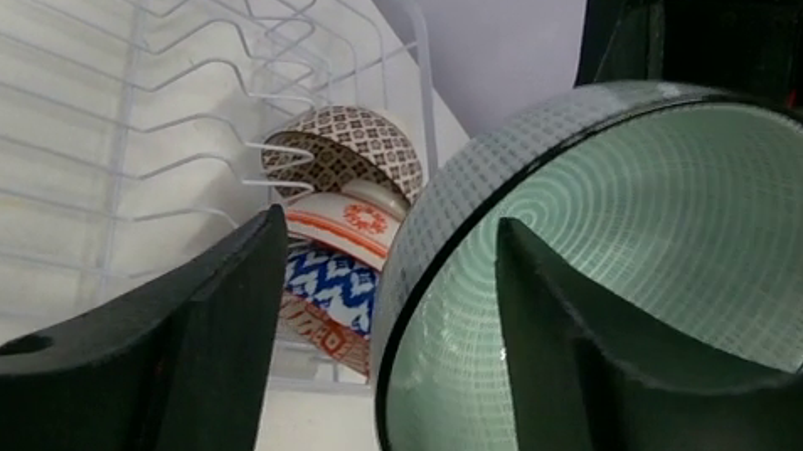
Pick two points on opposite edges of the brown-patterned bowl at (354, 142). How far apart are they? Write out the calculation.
Real size ≈ 9.8 cm
Edges: (267, 140), (417, 159)
Size in the image = √((417 - 267)² + (159 - 140)²) = 151 px
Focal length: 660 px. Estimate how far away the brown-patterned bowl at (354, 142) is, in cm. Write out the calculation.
Distance from the camera = focal length · real size / size in the image = 660 · 9.8 / 151 = 42.8 cm
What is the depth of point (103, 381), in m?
0.066
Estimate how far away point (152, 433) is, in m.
0.078
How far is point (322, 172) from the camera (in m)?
0.414
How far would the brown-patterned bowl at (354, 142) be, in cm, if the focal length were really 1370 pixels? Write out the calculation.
Distance from the camera = focal length · real size / size in the image = 1370 · 9.8 / 151 = 88.9 cm
